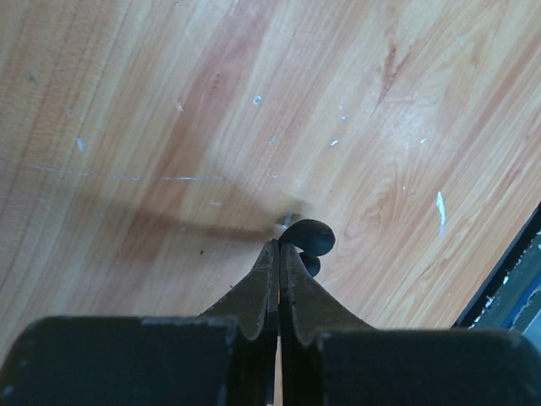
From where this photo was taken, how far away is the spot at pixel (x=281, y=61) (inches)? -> 4.9in, roughly.
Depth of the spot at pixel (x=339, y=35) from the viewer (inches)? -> About 5.1in from the camera.
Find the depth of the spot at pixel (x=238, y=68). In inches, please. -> Maybe 4.7in.
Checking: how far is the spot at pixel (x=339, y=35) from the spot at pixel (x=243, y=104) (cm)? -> Around 4.3cm, point to point.
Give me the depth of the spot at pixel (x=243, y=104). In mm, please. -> Roughly 124mm from the viewpoint.
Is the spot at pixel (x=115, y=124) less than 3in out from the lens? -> no
